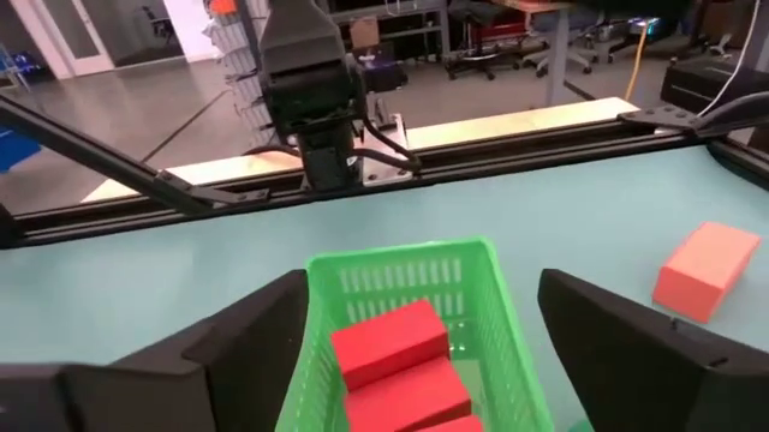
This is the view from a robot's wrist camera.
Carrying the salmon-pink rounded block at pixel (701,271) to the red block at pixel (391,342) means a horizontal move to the left in the frame.
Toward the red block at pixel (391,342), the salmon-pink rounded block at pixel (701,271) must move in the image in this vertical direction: down.
